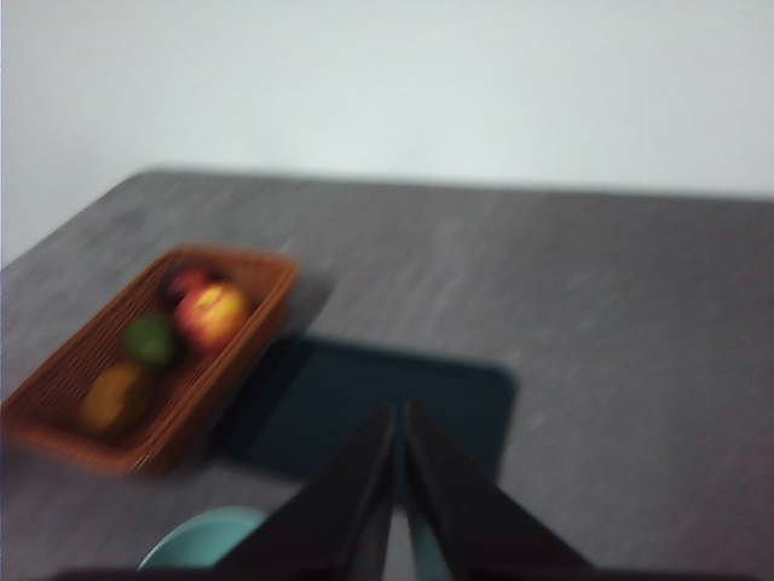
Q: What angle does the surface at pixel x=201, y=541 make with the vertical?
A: roughly 8°
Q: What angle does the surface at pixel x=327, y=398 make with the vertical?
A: roughly 89°
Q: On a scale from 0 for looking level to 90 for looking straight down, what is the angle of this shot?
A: roughly 40°
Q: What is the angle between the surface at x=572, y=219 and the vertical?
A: roughly 90°
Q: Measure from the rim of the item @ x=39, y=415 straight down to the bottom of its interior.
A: roughly 58 mm
